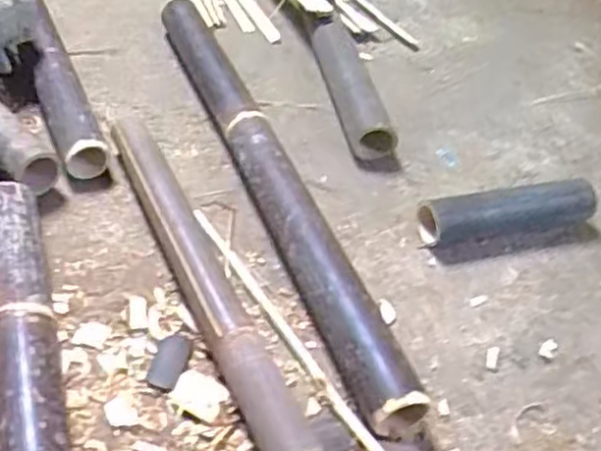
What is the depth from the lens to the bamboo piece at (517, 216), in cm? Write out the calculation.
Opposite edges: (418, 225), (596, 198)
Real span across the view ≈ 24.0 cm
Apparent span = √((596 − 418)² + (225 − 198)²) = 180 px
Focal length ≈ 710 px
Distance from the camera = focal length × real span / apparent span = 710 × 24.0 / 180 = 94.7 cm
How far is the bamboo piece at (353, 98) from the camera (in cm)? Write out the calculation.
Opposite edges: (324, 22), (380, 159)
Real span across the view ≈ 23.8 cm
Apparent span = √((380 − 324)² + (159 − 22)²) = 148 px
Distance from the camera = focal length × real span / apparent span = 710 × 23.8 / 148 = 114.2 cm
